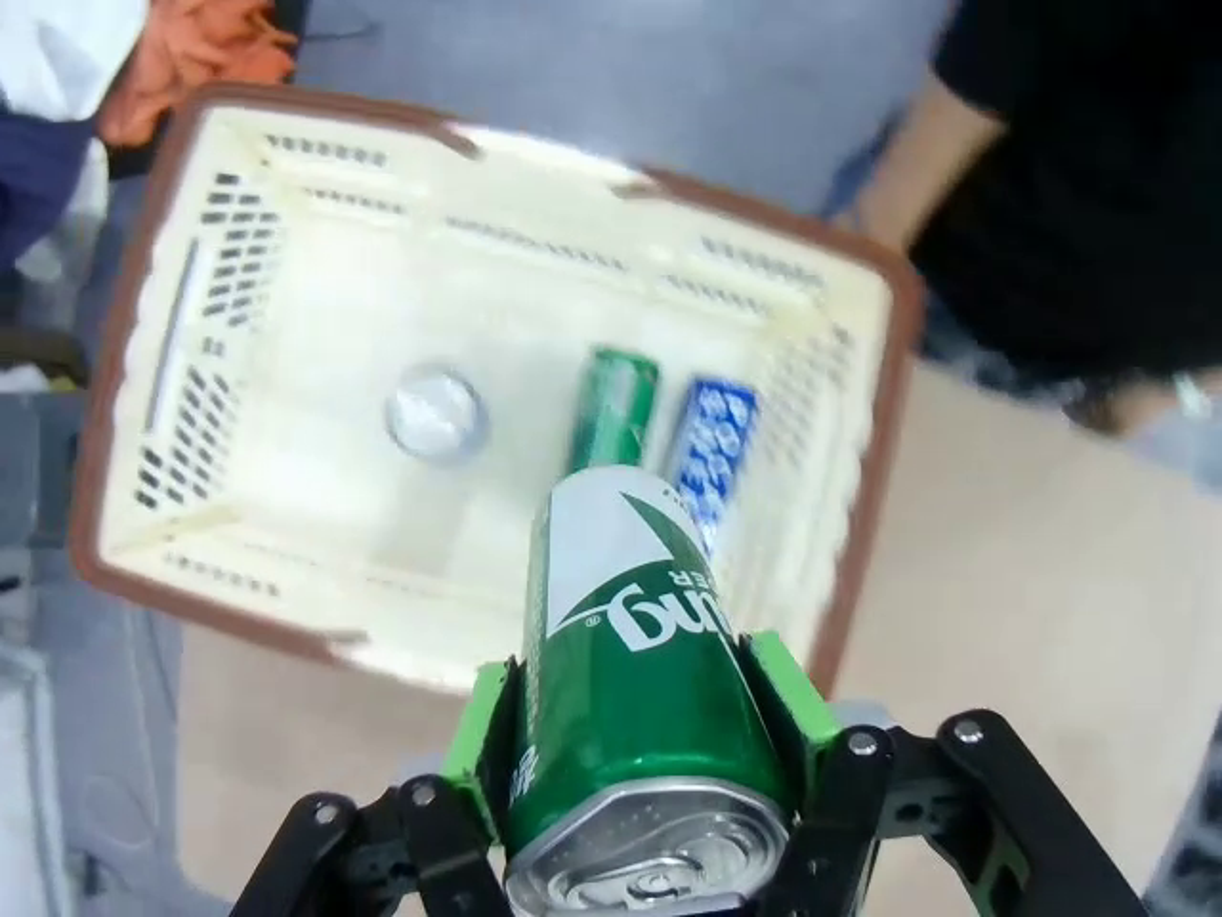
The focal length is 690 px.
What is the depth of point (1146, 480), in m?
0.60
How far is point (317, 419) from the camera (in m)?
0.47
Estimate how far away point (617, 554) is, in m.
0.16
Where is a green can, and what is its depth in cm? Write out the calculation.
Position in the image: (615, 404)
Opposite edges: (576, 409), (648, 423)
Size in the image = √((648 - 576)² + (423 - 409)²) = 73 px
Physical size ≈ 4.9 cm
Distance from the camera = focal length · physical size / size in the image = 690 · 4.9 / 73 = 46.3 cm
